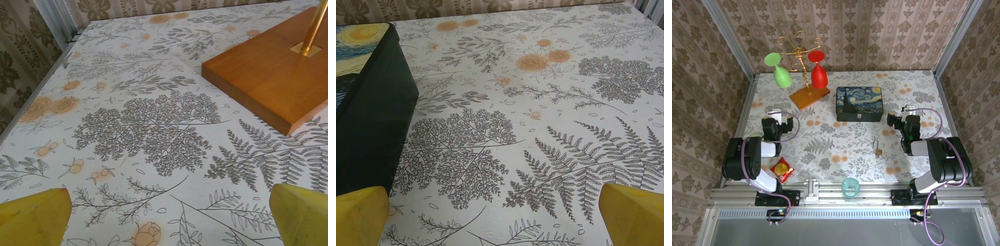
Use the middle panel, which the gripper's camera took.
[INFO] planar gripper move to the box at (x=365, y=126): left: 89 millimeters / up: 2 millimeters
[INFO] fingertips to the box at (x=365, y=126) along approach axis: 62 millimeters
